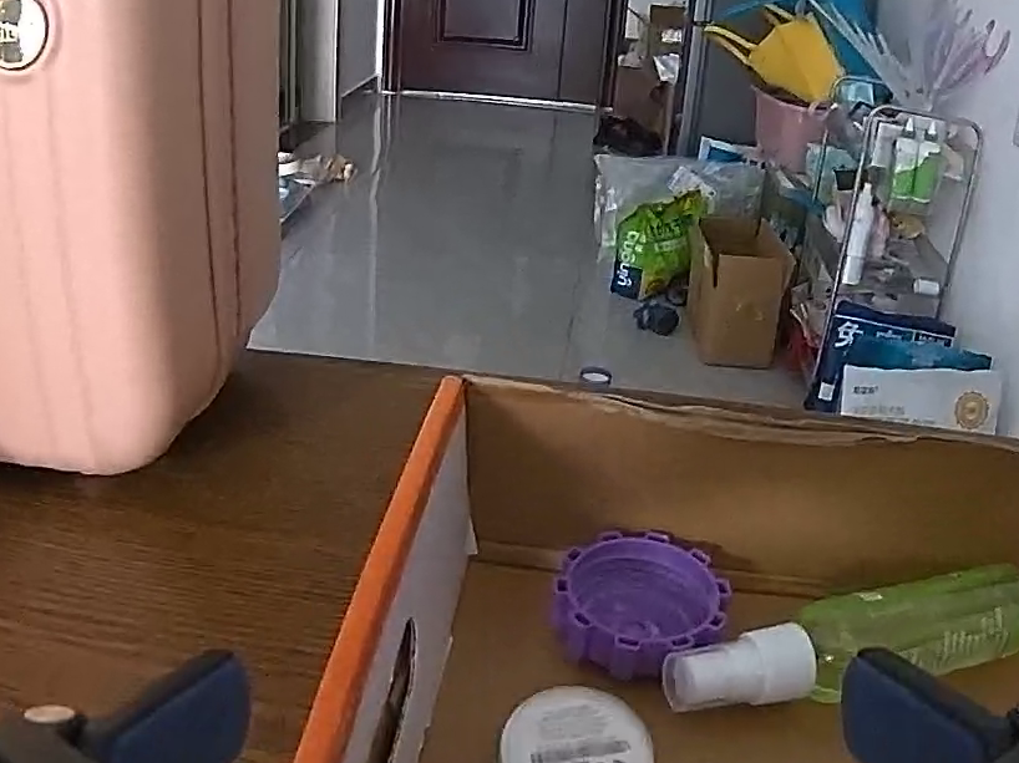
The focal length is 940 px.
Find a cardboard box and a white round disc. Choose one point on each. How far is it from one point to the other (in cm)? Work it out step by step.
Cardboard box: pixel (866, 472), depth ≈ 28.9 cm
White round disc: pixel (576, 754), depth ≈ 23.7 cm
Offset across the image ≈ 12.0 cm
Depth offset = 28.9 - 23.7 = 5.2 cm
Total distance = sqrt(offset across the image^2 + depth offset^2) = sqrt(12.0^2 + 5.2^2) = 13.1 cm
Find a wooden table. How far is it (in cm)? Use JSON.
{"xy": [81, 584], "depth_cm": 28.6}
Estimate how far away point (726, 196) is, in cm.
247.1
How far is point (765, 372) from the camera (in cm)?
212.0
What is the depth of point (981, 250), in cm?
168.3
